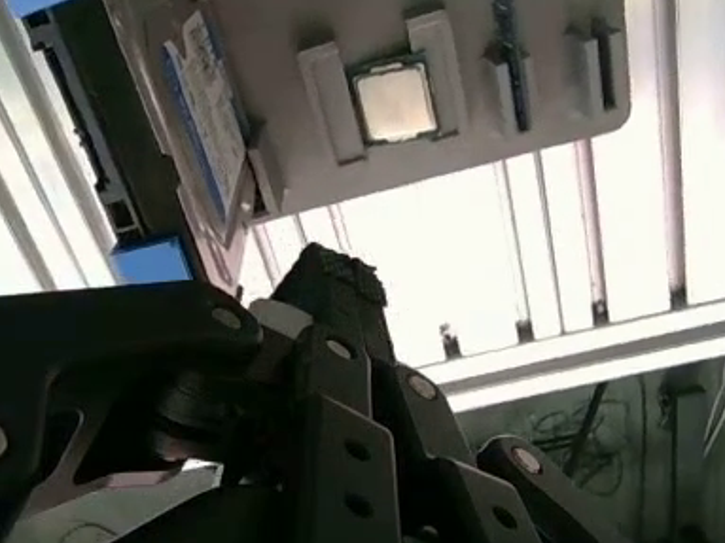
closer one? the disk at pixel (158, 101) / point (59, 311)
point (59, 311)

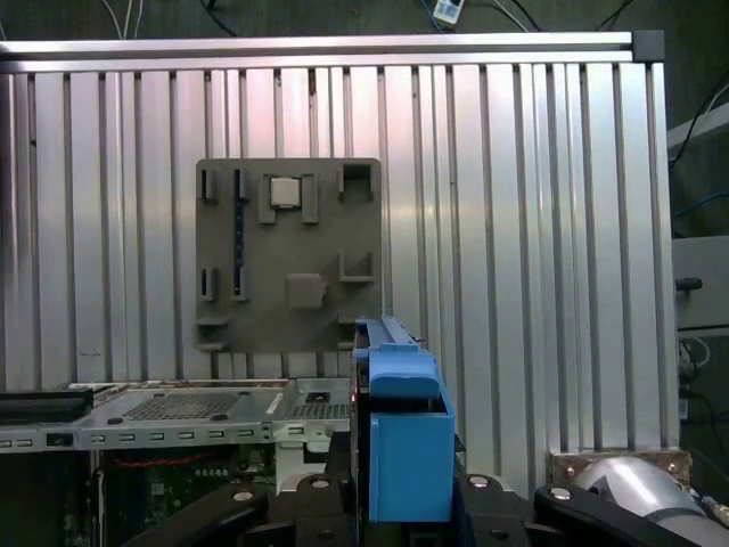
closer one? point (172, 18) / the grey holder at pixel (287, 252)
the grey holder at pixel (287, 252)

